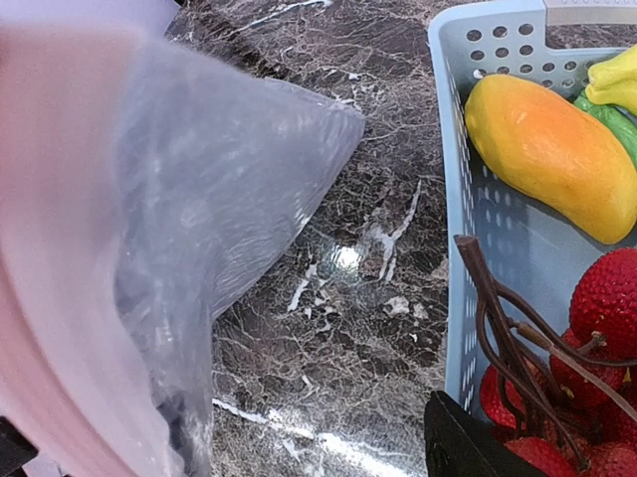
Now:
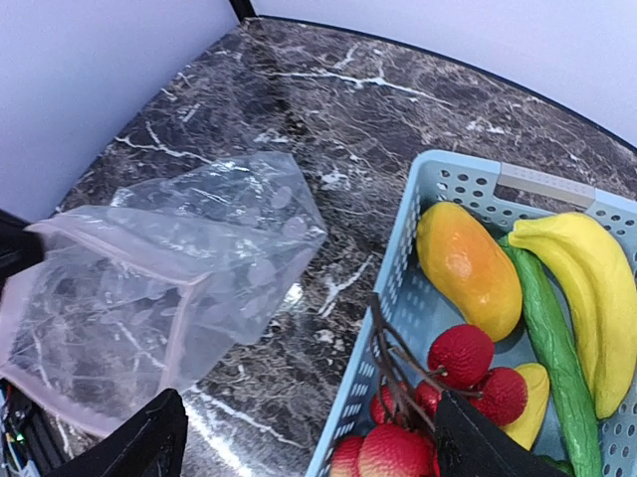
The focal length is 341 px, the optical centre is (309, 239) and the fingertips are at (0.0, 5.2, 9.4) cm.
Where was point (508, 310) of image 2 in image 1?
[628, 190]
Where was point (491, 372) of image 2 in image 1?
out of view
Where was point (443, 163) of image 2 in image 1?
[468, 19]
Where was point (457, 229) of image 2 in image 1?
[523, 101]
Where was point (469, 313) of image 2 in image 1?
[579, 211]
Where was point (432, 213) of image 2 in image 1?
[479, 94]
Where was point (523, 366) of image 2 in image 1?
out of view
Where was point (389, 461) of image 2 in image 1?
out of view
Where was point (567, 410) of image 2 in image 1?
out of view
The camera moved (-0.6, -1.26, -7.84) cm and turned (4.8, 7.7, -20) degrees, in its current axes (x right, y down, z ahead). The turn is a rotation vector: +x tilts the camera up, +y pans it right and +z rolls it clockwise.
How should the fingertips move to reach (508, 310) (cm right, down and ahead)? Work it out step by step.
In image 1: (628, 190)
Lens distortion: too large to triangulate
Depth by eye ≈ 21.3 cm
Right of the camera ≈ 14.3 cm
Down from the camera ≈ 5.1 cm
From the fingertips = (right, down, depth) − fingertips = (14.3, 5.1, 21.3) − (0.0, 5.2, 9.4) = (14.3, -0.1, 11.9) cm
If I closed now, would that point be between the fingertips? no
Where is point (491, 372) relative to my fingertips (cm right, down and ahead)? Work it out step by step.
In image 1: out of view, so can't triangulate
Depth by eye ≈ 17.4 cm
Right of the camera ≈ 10.9 cm
Down from the camera ≈ 8.0 cm
From the fingertips = (right, down, depth) − fingertips = (10.9, 8.0, 17.4) − (0.0, 5.2, 9.4) = (10.9, 2.8, 8.0) cm
If I closed now, would that point be between the fingertips? no
